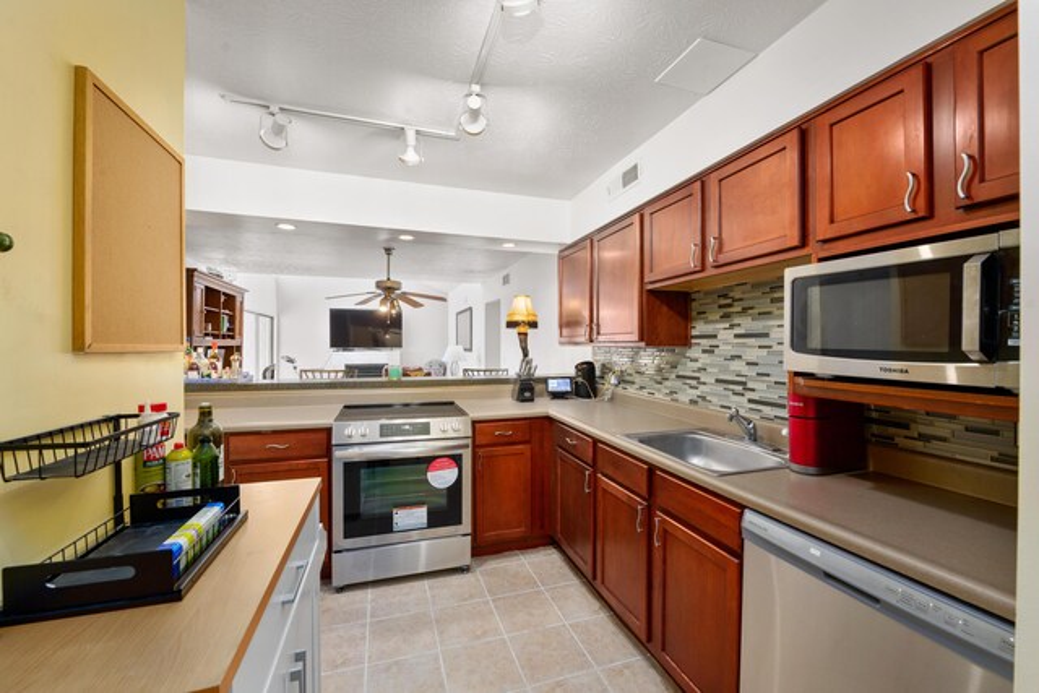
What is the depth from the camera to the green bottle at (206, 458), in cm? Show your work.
Opposite edges: (205, 434), (207, 488)
Physical size parallel to the image plane: about 14.7 cm
Size in pixels = sqrt((207 - 205)^2 + (488 - 434)^2) = 54 px
Focal length: about 430 px
Distance from the camera = focal length * physical size / size in pixels = 430 * 14.7 / 54 = 117.1 cm
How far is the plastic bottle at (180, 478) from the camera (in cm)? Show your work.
Opposite edges: (179, 441), (179, 507)
Physical size parallel to the image plane: about 16.1 cm
Size in pixels = 507 - 441 = 66 px
Distance from the camera = focal length * physical size / size in pixels = 430 * 16.1 / 66 = 104.9 cm
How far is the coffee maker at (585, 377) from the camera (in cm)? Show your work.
Opposite edges: (585, 360), (585, 398)
Physical size parallel to the image plane: about 27.6 cm
Size in pixels = 398 - 360 = 38 px
Distance from the camera = focal length * physical size / size in pixels = 430 * 27.6 / 38 = 312.3 cm
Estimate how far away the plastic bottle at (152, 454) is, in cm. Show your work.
Opposite edges: (153, 403), (148, 491)
Physical size parallel to the image plane: about 22.2 cm
Size in pixels = sqrt((153 - 148)^2 + (491 - 403)^2) = 88 px
Distance from the camera = focal length * physical size / size in pixels = 430 * 22.2 / 88 = 108.5 cm
